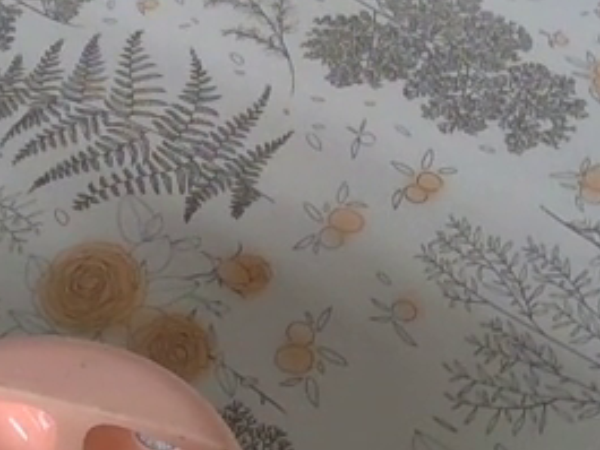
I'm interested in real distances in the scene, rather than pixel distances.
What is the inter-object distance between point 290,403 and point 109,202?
111 millimetres

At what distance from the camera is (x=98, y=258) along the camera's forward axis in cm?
33.2

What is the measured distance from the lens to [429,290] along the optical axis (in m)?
0.325

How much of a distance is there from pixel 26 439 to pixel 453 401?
213 mm

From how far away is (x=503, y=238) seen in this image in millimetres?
338

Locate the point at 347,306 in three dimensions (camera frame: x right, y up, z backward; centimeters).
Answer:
(1.6, -2.8, -32.1)

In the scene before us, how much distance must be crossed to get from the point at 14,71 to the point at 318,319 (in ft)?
0.617

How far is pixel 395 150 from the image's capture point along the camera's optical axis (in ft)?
1.191

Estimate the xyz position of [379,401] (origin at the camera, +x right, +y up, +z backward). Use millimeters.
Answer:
(25, -57, -300)

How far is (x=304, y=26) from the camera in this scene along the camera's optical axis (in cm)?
40.7

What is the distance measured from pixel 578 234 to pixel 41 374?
268 millimetres

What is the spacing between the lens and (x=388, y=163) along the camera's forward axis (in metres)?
0.359

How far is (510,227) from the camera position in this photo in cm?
34.1

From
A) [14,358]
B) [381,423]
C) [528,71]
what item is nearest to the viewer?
[14,358]

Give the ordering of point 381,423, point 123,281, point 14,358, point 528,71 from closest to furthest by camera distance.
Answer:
point 14,358 → point 381,423 → point 123,281 → point 528,71

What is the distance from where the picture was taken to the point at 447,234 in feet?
1.112

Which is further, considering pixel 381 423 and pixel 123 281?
pixel 123 281

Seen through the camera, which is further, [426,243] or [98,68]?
[98,68]

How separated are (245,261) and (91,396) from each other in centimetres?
22.7

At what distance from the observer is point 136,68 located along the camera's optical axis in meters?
0.393

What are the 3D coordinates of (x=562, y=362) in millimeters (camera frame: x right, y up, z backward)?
(84, -45, -309)

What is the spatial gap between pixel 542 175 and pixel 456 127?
3.8 centimetres

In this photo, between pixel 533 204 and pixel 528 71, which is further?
pixel 528 71
